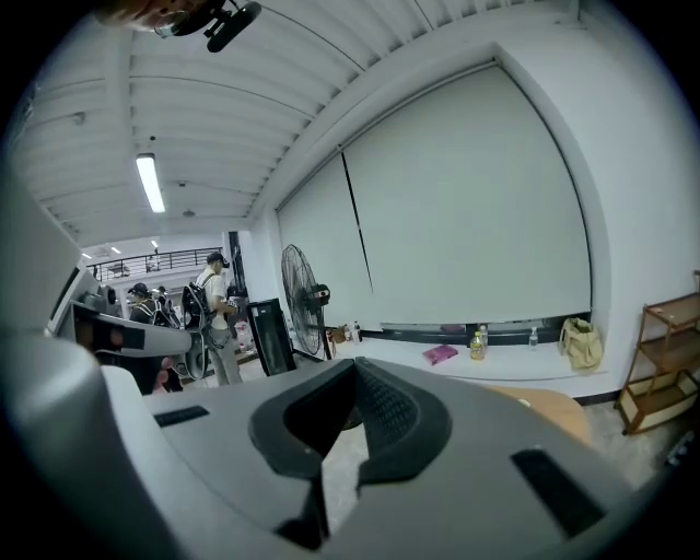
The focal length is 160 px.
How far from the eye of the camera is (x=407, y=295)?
137.4cm

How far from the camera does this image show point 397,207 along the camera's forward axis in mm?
1317

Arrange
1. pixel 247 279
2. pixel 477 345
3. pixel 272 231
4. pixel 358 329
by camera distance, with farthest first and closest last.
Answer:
1. pixel 247 279
2. pixel 272 231
3. pixel 358 329
4. pixel 477 345

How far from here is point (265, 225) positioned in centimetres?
275.5

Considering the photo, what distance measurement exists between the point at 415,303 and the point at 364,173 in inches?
52.14

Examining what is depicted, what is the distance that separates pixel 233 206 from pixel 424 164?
3.36m

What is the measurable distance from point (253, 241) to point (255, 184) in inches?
54.19

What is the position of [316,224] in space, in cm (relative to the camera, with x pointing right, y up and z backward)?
(-48.1, 70.1, -206.9)

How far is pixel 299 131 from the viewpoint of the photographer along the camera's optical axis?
1596mm

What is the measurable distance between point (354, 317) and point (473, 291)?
1215mm

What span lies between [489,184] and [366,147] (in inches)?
46.59

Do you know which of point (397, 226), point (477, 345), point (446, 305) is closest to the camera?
point (477, 345)

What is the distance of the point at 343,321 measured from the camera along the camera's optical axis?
6.444ft

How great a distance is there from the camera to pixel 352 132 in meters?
1.45

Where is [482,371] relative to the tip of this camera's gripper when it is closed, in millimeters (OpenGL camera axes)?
(851, -554, -729)

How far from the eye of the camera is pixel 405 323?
141.7 centimetres

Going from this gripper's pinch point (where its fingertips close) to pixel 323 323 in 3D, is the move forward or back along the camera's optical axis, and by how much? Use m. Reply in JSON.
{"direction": "forward", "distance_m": 1.095}

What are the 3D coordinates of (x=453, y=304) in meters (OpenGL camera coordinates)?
(0.746, -0.195, -1.124)

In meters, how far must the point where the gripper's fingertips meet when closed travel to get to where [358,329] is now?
1.77

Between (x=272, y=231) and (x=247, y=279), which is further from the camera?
(x=247, y=279)

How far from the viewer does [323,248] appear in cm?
204.5

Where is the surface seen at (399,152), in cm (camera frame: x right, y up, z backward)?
(40.0, 109.5, -120.8)

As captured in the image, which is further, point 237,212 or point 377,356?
point 237,212

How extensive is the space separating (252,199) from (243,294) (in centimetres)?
295.3

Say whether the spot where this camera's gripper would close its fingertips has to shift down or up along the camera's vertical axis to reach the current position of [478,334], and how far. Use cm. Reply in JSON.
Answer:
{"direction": "down", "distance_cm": 32.9}

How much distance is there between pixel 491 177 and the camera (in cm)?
81.5
